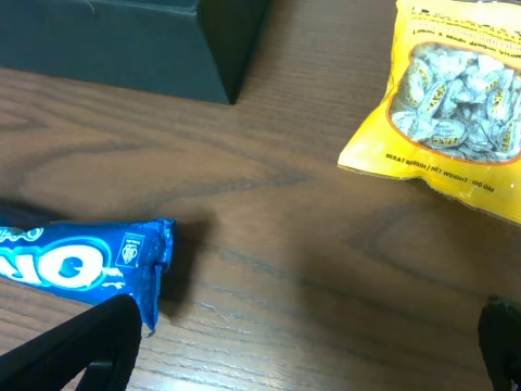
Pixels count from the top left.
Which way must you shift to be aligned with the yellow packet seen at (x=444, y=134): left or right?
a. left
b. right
b
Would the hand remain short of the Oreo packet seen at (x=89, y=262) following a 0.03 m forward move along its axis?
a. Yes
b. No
a
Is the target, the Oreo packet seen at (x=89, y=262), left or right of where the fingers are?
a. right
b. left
b
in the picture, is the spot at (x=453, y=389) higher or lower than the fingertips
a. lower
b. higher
a
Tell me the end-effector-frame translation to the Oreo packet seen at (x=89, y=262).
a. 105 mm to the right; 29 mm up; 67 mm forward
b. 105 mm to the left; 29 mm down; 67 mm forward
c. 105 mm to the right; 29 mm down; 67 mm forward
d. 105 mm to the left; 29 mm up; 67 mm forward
b
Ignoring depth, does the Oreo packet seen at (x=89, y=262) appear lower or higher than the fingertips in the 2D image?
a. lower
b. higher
b
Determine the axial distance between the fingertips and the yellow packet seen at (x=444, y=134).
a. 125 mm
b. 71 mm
a
